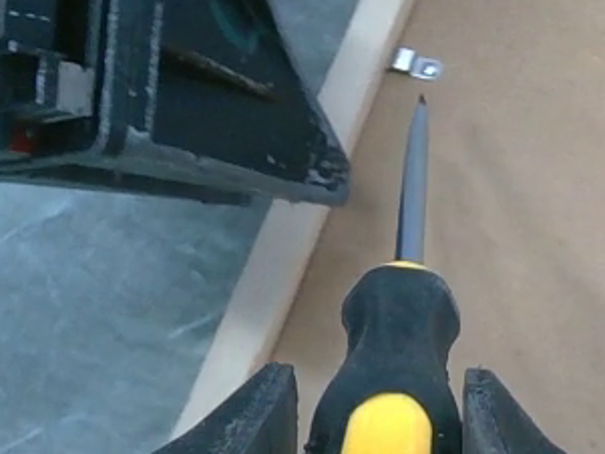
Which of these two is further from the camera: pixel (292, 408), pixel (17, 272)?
Pixel (17, 272).

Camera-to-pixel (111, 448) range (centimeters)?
About 27.6 cm.

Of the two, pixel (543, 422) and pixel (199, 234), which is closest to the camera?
Pixel (543, 422).

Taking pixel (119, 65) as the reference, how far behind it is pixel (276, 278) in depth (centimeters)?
About 9.5 cm.

